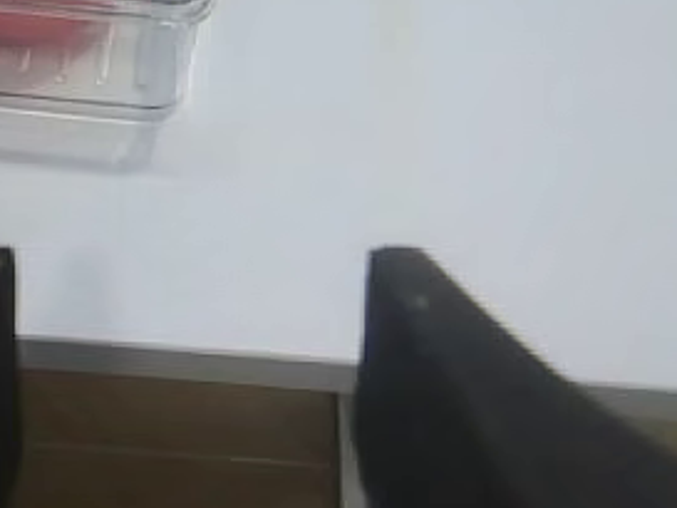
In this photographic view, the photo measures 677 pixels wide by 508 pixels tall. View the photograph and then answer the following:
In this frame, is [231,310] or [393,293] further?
[231,310]

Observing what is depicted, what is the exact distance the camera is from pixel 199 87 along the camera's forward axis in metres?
0.335

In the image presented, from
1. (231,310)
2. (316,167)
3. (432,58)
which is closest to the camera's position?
(231,310)

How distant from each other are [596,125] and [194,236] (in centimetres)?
12.2

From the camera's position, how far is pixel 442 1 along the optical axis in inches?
14.47

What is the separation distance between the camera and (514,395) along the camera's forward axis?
0.092 m

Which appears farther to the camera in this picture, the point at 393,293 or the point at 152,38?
the point at 152,38

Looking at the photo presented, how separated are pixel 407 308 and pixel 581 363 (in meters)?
0.218

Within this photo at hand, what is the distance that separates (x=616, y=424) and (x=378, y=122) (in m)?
0.256

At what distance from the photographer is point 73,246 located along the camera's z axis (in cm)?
30.4

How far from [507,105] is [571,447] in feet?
0.901

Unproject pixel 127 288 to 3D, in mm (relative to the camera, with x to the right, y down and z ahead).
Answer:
(-52, 9, 301)

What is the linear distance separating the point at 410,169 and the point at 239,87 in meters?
0.053

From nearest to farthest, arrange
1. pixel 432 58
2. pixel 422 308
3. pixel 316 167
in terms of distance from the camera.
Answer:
pixel 422 308, pixel 316 167, pixel 432 58

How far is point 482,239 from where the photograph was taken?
1.075 feet

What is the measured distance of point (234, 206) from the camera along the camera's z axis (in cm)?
31.8

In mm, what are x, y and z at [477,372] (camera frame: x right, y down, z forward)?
(10, 9, 94)

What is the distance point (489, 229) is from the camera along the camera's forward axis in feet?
1.081

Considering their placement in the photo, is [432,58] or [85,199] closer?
[85,199]

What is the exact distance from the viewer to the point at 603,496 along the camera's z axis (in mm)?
77

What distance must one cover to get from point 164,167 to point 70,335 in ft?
0.179

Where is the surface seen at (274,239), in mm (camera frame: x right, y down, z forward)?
(-17, -4, 316)

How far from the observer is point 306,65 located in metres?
0.346
